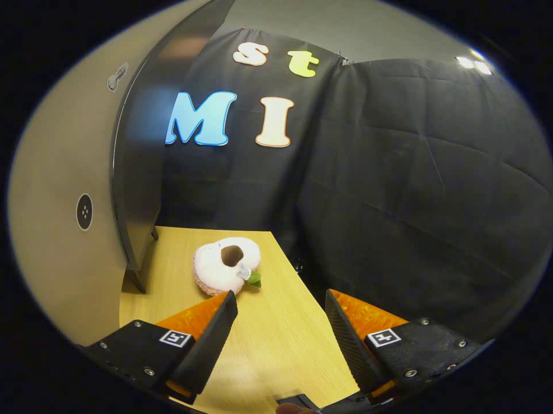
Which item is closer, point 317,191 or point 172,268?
point 172,268

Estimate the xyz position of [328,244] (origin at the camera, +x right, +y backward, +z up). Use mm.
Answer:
(237, -805, -195)

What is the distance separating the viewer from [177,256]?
45.9 centimetres

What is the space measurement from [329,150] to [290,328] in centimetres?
85.3

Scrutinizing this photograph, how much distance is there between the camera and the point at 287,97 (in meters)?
0.828

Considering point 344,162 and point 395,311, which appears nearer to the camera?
point 395,311

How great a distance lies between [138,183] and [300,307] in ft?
1.514

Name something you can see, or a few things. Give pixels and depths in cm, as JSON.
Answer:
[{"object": "table", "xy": [269, 345], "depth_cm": 26.1}, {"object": "pink plush doughnut-shaped toy", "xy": [226, 270], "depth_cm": 34.9}]

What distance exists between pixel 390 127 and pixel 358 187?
34.4 centimetres

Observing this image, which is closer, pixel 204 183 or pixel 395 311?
pixel 395 311

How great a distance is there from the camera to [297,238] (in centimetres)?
97.5

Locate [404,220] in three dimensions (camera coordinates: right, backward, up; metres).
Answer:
(0.473, -0.565, -0.054)

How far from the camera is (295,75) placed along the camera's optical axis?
2.662 ft

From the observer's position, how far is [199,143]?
72.9 cm

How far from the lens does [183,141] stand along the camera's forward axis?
0.692 m

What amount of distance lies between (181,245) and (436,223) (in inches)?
33.67

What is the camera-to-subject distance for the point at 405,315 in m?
0.471

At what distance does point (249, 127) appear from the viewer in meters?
0.806
